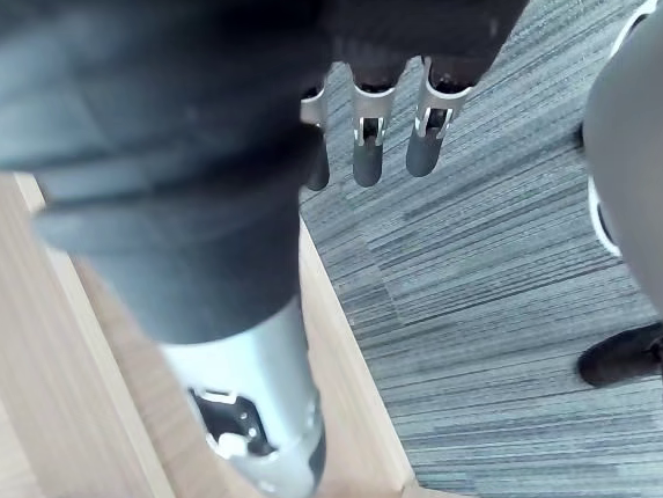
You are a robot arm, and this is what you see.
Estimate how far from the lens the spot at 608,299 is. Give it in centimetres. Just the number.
51.8
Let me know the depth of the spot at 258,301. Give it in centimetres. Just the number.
4.9
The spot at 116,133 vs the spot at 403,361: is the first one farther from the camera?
nope
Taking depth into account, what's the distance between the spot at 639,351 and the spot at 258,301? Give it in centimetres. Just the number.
62.7
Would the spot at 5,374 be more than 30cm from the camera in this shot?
yep
